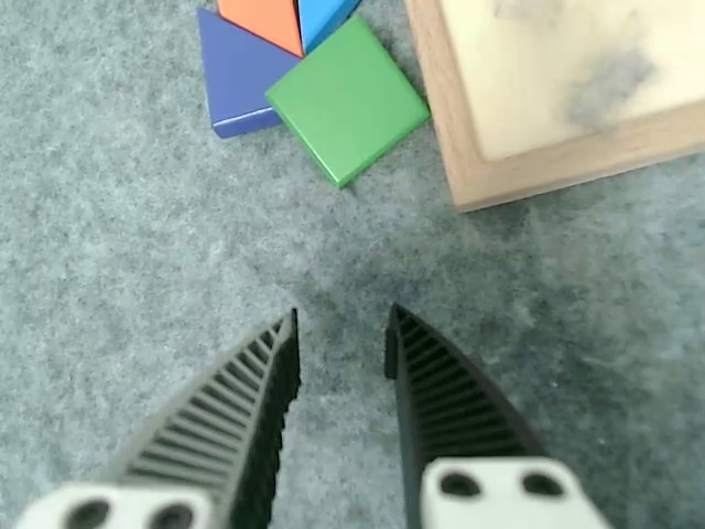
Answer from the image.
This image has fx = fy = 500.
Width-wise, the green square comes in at 1.3 in.
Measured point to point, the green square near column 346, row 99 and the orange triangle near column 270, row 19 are 1.8 in apart.
